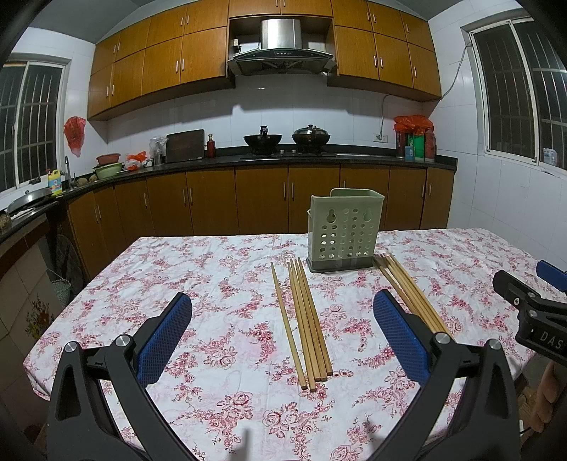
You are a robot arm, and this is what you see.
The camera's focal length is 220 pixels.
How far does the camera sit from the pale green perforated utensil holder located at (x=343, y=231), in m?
0.379 metres

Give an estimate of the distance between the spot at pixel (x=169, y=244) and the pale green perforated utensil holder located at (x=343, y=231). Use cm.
43.3 centimetres

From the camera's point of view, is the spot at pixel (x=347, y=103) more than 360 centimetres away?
nope

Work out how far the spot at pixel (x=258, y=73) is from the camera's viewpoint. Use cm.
168.6 centimetres

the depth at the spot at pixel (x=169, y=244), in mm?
524 millimetres

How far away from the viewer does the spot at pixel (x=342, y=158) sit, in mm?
1537 millimetres

